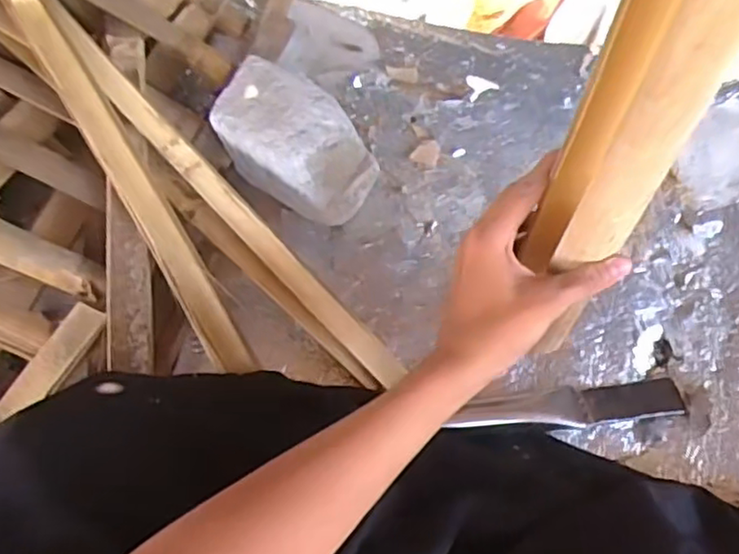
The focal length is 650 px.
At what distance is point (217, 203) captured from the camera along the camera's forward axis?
0.580m

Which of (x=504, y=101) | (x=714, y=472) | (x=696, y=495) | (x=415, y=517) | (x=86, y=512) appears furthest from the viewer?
(x=504, y=101)

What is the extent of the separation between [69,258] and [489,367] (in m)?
0.370

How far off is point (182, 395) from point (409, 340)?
8.51 inches

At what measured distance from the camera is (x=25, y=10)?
0.577 metres

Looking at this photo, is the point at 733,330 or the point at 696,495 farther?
the point at 733,330

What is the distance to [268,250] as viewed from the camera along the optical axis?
574 millimetres

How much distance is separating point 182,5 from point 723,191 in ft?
1.979

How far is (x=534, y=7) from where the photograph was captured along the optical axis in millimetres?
1305

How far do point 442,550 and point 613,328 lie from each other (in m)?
0.292

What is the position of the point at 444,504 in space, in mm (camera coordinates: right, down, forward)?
(48, 146, 419)

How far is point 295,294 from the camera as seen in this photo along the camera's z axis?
1.883 ft

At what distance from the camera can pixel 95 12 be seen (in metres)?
0.692

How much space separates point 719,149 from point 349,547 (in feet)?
1.837

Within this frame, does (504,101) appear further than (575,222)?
Yes

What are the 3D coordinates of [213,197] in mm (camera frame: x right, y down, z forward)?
(-137, -70, 581)

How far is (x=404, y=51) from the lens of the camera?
0.772 meters

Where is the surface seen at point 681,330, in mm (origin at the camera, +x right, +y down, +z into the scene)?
(289, 49, 596)

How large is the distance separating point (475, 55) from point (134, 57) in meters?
0.376

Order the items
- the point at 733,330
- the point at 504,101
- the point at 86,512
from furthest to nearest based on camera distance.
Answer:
the point at 504,101, the point at 733,330, the point at 86,512

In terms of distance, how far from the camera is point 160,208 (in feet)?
1.845

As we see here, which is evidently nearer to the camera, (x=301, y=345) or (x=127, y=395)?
(x=127, y=395)

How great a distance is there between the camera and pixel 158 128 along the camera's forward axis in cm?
58.7
